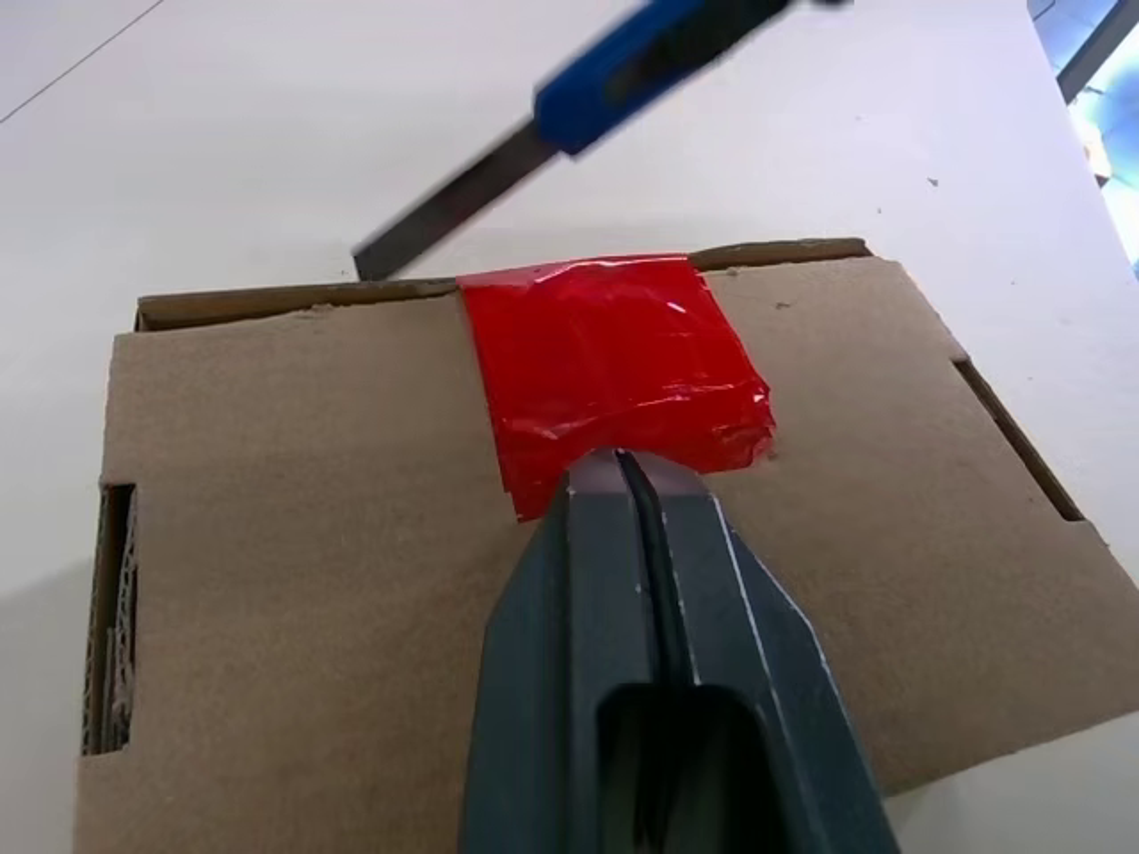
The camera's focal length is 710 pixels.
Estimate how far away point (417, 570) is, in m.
0.096
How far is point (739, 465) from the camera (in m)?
0.111
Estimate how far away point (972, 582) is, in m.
0.105
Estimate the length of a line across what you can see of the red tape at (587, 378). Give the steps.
Real size ~ 4.6 cm
Opposite edges: (488, 400), (743, 344)
Size in pixels = sqrt((743 - 488)**2 + (400 - 344)**2) = 261 px
